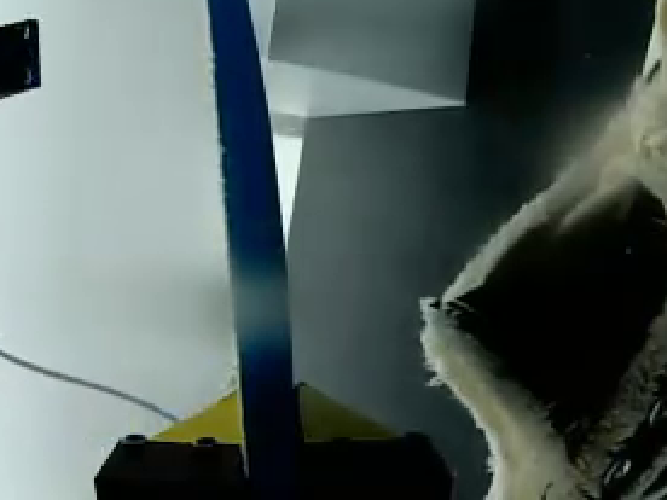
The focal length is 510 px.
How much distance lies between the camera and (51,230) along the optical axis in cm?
141.3

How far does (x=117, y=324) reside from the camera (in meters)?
1.56

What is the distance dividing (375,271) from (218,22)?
14.62 inches

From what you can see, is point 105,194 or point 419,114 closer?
point 419,114

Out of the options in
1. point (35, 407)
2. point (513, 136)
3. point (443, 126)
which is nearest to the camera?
point (513, 136)

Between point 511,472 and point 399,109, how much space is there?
14.33 inches

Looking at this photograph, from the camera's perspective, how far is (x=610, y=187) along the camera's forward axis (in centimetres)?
12.2

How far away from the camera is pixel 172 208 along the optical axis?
5.040 feet

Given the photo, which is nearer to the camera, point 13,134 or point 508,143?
point 508,143

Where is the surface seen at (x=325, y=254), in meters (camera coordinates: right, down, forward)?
(-0.009, 0.005, 0.571)

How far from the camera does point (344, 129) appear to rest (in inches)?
21.41

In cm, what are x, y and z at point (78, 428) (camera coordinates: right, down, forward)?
(-87.1, 64.6, 155.4)

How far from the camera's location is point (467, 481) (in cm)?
28.9

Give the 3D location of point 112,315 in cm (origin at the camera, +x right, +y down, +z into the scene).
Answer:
(-71.5, 22.3, 155.1)

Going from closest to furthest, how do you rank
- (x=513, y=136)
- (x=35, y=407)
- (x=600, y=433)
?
(x=600, y=433) < (x=513, y=136) < (x=35, y=407)

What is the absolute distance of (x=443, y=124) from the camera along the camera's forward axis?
1.182 ft

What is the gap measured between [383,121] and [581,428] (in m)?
0.39

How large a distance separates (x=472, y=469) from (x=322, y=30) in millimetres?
282

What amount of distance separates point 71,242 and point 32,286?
200 mm

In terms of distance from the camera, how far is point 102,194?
4.749 ft

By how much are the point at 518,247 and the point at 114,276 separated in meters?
1.58

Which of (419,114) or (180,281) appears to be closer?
(419,114)

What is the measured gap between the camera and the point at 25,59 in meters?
0.12
